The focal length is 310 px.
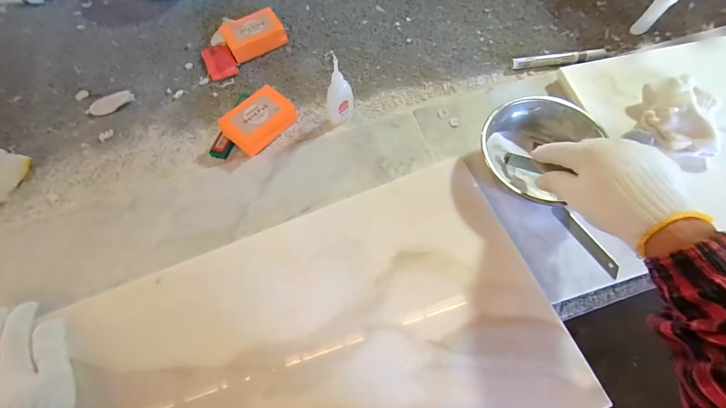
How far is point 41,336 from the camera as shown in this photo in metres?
0.330

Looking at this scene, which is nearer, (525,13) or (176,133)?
(176,133)

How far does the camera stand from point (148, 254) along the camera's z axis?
38.7cm

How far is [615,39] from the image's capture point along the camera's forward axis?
513mm

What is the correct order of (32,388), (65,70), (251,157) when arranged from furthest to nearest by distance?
1. (65,70)
2. (251,157)
3. (32,388)

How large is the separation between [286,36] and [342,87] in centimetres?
19.0

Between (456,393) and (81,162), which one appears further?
(81,162)

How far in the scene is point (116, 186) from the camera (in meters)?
0.427

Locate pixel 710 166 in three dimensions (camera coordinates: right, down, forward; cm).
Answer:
(43.1, -4.7, 38.9)

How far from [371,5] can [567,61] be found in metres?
0.340

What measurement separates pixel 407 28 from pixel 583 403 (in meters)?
0.567

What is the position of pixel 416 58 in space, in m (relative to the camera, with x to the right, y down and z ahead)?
(0.087, -0.236, 0.509)

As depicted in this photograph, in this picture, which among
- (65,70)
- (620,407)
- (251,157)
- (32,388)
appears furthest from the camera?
(620,407)

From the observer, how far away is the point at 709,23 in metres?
0.529

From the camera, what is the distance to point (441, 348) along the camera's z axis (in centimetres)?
32.4

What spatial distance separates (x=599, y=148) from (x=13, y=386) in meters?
0.587

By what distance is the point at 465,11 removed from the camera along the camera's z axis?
550 millimetres

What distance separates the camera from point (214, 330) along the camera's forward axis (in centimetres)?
34.3

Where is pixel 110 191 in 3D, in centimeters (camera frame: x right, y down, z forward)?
(-33.9, -1.7, 42.0)

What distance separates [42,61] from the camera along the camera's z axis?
0.514 metres

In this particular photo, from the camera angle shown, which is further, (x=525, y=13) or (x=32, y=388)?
(x=525, y=13)

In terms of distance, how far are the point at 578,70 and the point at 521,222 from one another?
0.256m

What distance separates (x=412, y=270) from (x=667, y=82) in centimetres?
41.0
